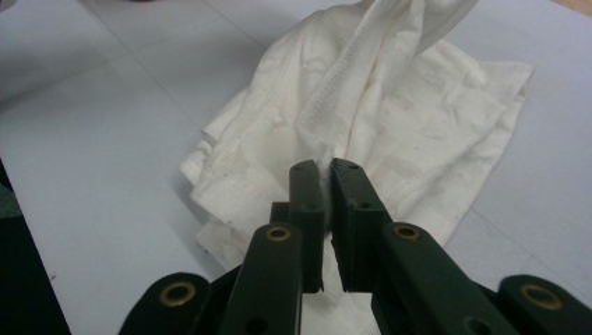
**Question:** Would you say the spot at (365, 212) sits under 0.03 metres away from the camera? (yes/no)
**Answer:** no

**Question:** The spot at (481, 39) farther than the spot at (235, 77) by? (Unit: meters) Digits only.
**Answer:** 0.042

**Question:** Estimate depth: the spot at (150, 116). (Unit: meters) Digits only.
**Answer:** 0.214

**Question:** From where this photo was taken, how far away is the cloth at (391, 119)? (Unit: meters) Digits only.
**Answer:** 0.212

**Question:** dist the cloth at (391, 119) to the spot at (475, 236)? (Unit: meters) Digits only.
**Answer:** 0.090

